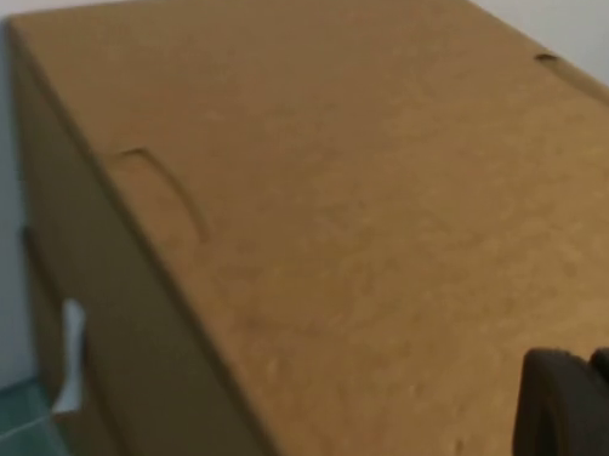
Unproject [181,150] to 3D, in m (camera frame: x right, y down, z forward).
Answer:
(-0.058, -0.036, 0.348)

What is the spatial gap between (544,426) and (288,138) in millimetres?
282

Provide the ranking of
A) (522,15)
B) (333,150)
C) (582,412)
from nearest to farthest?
(582,412) < (333,150) < (522,15)

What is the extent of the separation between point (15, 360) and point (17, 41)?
0.254 meters

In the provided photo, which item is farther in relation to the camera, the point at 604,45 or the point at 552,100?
the point at 604,45

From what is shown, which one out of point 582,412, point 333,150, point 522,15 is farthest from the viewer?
point 522,15

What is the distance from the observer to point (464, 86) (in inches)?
16.99

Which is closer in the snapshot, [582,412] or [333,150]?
[582,412]

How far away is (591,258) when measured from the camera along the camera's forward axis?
32.4 centimetres

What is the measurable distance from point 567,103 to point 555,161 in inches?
2.56

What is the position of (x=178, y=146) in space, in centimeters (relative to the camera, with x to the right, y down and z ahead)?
(-5.9, -3.9, 35.1)

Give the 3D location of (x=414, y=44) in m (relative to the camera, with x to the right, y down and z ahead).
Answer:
(0.068, -0.114, 0.463)

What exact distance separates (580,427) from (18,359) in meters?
0.524

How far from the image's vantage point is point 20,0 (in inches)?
15.79

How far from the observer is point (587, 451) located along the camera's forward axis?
8.2 cm

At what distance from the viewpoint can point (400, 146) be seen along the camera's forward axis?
0.377 m

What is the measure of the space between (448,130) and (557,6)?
0.306 metres

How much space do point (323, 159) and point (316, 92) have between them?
0.061 meters

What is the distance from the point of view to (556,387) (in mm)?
99

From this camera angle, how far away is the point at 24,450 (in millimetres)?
519

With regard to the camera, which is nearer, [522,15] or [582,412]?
[582,412]

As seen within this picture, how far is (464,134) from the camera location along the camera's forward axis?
0.391 meters

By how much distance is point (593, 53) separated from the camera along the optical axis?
700 mm
